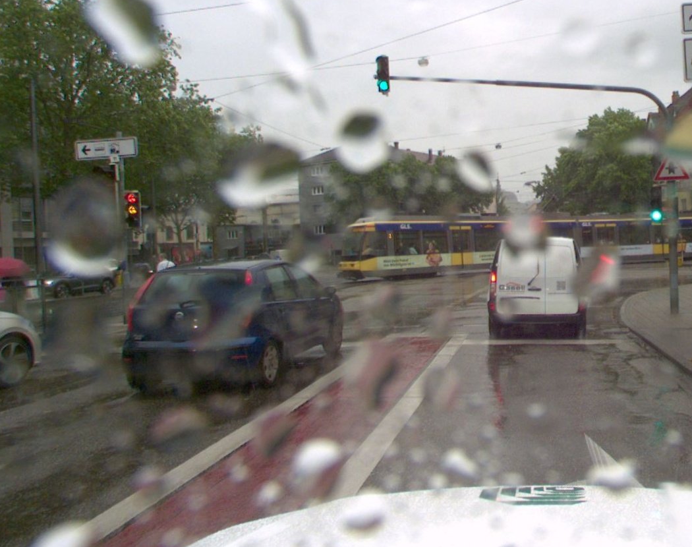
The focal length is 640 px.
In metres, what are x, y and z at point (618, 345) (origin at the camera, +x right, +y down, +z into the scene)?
(4.27, 1.15, 9.44)

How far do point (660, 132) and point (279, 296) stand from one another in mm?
7637

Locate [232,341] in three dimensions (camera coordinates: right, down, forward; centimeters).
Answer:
(-113, 72, 758)

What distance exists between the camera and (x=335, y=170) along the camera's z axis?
81.9 meters

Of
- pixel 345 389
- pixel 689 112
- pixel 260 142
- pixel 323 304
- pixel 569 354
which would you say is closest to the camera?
pixel 345 389

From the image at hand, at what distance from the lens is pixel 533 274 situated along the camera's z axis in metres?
10.4

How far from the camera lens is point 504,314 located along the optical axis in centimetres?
1052

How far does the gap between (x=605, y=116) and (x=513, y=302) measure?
13.3ft

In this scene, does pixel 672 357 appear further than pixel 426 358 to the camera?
No

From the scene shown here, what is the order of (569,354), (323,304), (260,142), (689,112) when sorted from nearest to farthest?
(569,354) < (323,304) < (689,112) < (260,142)

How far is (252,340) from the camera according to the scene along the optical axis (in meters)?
7.52

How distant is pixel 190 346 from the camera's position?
7.54m

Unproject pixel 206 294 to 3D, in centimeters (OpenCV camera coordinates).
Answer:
(-140, 22, 765)

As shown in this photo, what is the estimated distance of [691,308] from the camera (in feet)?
44.7

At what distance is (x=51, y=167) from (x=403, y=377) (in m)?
47.8

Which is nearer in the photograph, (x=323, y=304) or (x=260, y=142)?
(x=323, y=304)

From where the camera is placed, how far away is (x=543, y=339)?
10.3m

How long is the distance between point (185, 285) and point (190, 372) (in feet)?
3.01

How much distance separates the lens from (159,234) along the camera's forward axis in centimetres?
763

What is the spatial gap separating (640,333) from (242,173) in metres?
74.9

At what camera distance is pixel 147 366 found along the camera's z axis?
7.76m

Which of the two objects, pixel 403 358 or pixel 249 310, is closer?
pixel 249 310

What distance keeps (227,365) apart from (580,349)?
508 centimetres
